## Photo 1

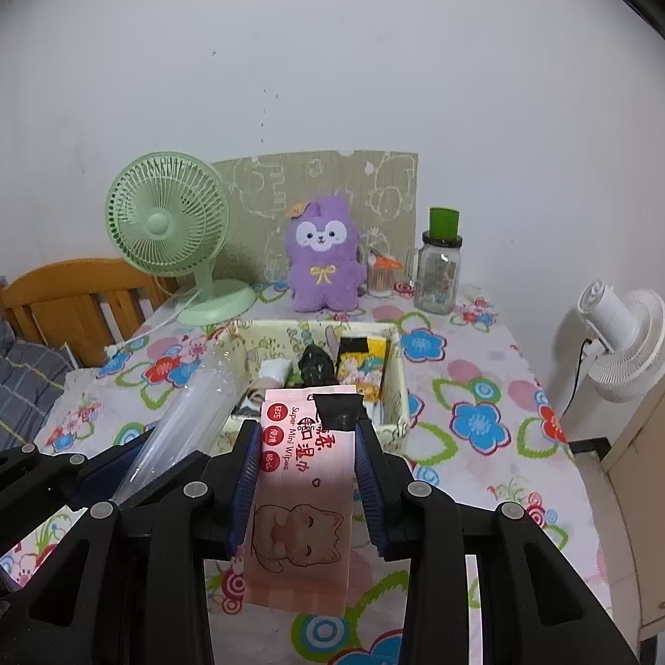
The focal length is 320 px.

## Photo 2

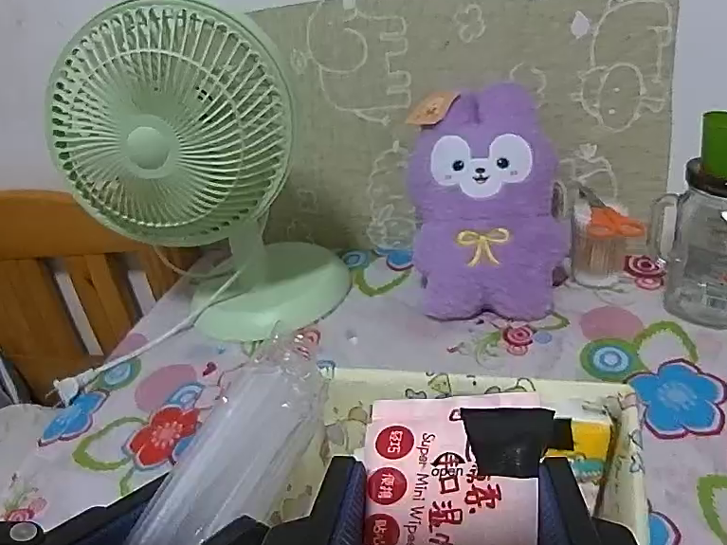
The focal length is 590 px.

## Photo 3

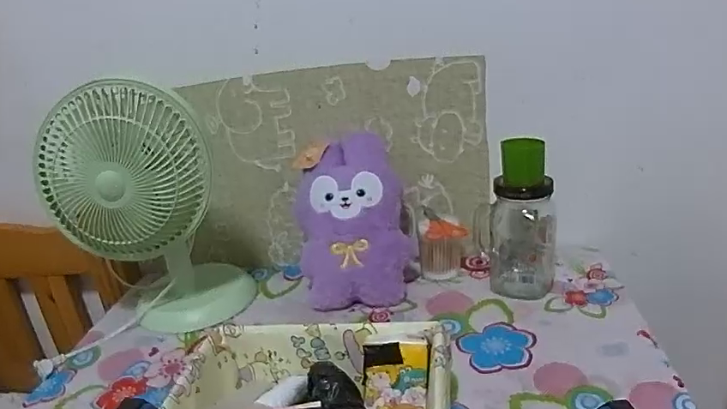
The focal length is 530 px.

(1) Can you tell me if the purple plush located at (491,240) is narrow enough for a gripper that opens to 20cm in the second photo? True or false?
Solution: true
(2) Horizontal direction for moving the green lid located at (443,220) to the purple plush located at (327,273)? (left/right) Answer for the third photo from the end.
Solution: left
